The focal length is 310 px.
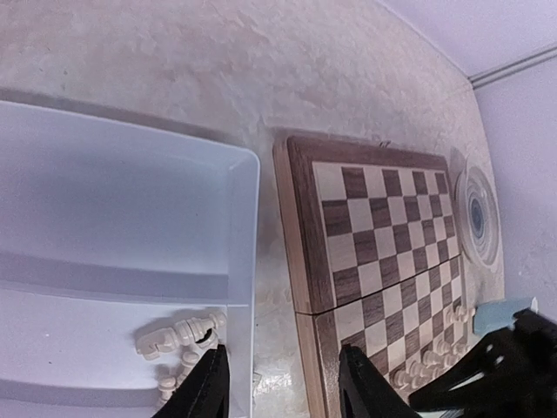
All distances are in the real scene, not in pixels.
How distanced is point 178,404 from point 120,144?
17.3 centimetres

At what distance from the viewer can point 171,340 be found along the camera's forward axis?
7.04 inches

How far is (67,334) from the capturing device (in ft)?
0.49

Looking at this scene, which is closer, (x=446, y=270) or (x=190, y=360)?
(x=190, y=360)

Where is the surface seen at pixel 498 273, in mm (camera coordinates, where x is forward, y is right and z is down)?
(549, 481, 141)

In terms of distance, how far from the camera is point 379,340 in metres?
0.26

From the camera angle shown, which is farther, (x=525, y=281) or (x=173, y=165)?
(x=525, y=281)

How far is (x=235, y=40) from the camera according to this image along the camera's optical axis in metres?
0.26

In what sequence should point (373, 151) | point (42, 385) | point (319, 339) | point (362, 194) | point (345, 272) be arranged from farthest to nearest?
1. point (373, 151)
2. point (362, 194)
3. point (345, 272)
4. point (319, 339)
5. point (42, 385)

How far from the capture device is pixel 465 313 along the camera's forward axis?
1.219ft

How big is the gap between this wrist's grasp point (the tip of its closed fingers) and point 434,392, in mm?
133

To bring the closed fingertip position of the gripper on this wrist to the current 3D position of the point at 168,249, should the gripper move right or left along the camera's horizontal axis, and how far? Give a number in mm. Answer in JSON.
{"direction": "left", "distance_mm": 77}

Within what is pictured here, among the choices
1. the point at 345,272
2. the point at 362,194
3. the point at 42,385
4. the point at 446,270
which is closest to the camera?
the point at 42,385

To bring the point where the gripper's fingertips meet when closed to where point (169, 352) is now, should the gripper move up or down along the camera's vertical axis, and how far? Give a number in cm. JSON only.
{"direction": "down", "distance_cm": 4.6}

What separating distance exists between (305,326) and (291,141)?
0.15 m

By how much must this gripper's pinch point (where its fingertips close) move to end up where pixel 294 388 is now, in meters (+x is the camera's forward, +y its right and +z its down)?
(0.141, 0.012, 0.104)

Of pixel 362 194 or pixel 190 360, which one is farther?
pixel 362 194

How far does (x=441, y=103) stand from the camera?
0.50 metres

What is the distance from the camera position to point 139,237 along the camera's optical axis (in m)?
0.19

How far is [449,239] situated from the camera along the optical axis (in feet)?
1.21

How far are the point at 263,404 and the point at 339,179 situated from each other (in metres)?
0.20

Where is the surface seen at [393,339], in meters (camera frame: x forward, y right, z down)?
(0.277, 0.115, 0.130)

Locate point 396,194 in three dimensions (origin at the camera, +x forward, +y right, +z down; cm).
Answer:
(31.3, 12.5, -1.6)

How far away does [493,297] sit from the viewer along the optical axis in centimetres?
51.8

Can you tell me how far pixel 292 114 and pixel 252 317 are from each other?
18.7cm

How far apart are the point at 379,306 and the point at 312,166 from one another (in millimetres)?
145

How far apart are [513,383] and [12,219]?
310mm
